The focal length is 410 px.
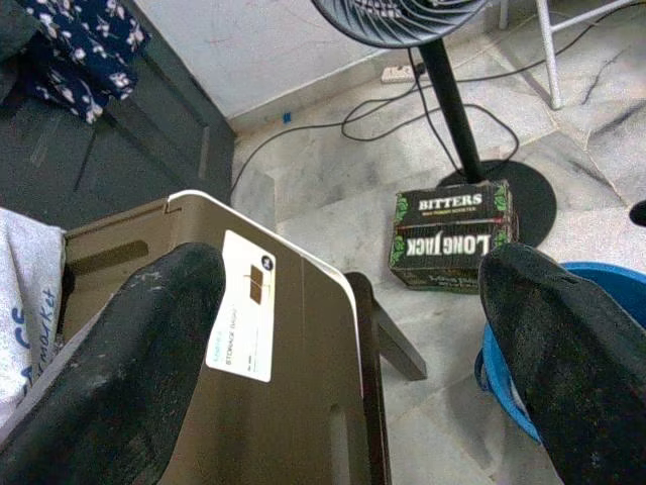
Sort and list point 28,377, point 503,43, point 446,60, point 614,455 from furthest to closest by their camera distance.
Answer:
point 503,43 → point 446,60 → point 28,377 → point 614,455

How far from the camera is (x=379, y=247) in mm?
1012

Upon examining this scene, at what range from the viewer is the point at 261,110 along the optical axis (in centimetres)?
138.0

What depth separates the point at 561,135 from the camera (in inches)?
37.62

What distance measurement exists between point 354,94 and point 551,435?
136.1cm

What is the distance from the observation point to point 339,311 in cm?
38.1

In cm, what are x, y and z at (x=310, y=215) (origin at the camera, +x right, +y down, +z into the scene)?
(-4.0, -7.3, 114.2)

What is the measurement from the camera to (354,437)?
1.071 feet

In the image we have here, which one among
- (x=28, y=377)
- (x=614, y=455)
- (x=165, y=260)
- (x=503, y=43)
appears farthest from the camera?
(x=503, y=43)

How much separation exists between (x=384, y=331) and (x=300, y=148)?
820mm

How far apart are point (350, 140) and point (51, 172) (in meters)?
0.778

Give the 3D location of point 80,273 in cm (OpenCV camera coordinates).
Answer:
(-18.4, 2.3, 30.8)

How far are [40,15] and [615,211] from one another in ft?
3.653

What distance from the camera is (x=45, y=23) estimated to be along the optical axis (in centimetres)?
67.3

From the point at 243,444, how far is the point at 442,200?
0.701 meters

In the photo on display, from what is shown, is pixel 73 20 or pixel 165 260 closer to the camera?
pixel 165 260

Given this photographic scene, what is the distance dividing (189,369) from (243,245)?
0.223 meters

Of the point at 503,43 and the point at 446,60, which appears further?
the point at 503,43

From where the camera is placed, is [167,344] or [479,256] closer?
[167,344]

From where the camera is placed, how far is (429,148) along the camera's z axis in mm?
1109

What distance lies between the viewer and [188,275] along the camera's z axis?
79mm

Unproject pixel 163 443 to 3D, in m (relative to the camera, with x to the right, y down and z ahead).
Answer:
(-0.028, 0.034, 0.070)

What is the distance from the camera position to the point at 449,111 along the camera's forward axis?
2.382 feet
